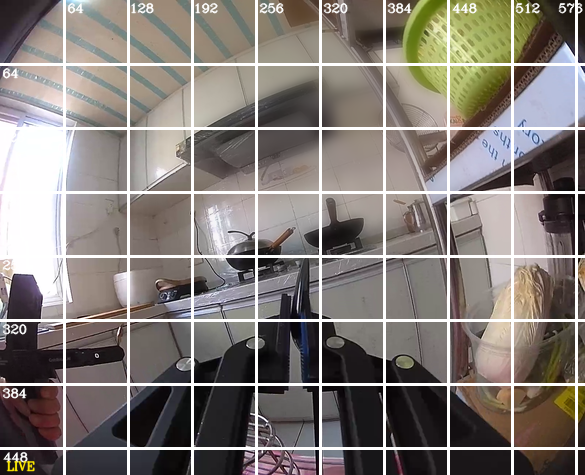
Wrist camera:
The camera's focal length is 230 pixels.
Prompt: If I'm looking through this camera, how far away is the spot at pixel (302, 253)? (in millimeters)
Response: 1431 mm

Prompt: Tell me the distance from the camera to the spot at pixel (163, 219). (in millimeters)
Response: 1733 mm

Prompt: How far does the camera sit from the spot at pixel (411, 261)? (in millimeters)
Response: 751 mm

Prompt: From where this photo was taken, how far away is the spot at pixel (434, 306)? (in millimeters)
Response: 721 mm

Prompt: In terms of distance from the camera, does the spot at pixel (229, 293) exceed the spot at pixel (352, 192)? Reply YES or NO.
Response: NO

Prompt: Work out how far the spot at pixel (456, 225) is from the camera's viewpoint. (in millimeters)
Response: 703 mm

